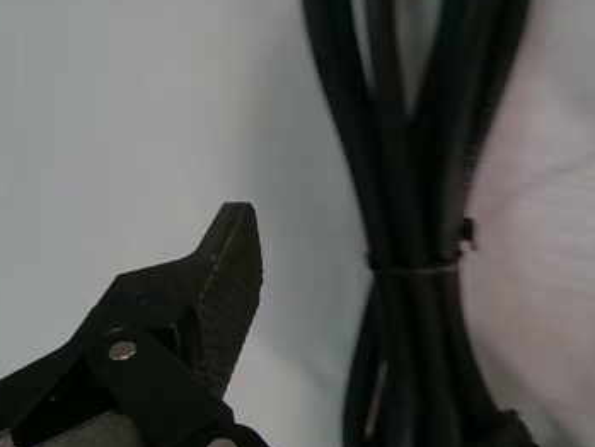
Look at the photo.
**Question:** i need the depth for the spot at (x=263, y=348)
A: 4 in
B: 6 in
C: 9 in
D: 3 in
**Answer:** C

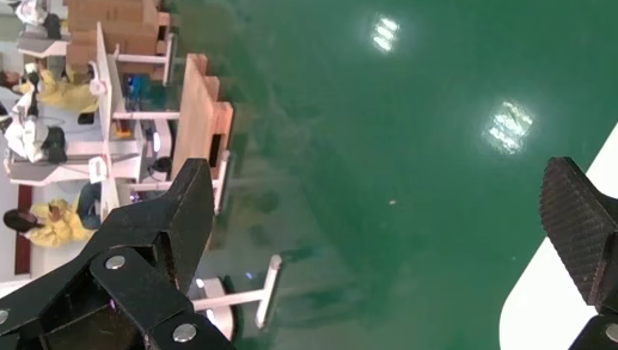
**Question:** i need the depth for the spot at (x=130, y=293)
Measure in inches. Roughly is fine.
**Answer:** 4 in

